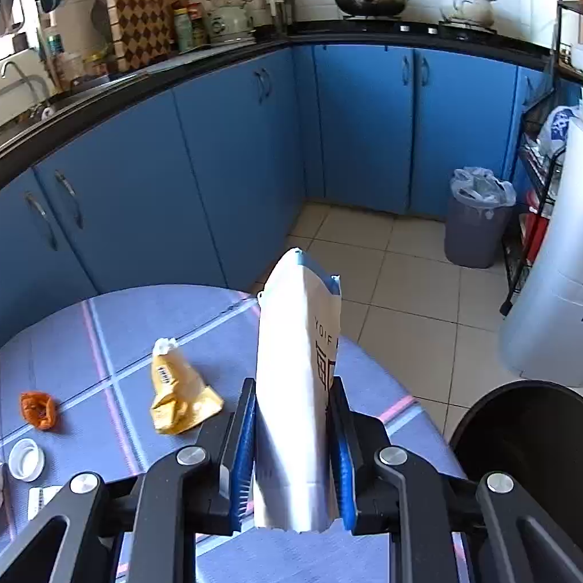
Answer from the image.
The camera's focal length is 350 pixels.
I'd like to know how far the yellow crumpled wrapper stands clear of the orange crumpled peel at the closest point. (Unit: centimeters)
10.4 centimetres

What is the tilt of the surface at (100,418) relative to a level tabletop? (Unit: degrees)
0 degrees

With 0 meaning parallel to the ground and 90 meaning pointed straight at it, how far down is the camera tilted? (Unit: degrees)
44 degrees

